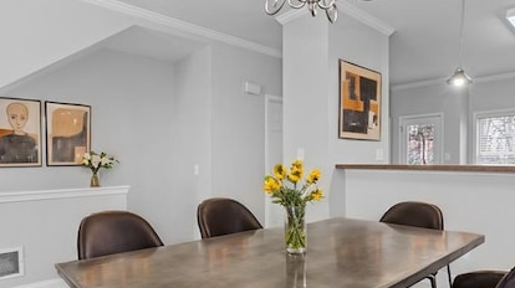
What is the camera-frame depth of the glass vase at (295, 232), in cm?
161.5
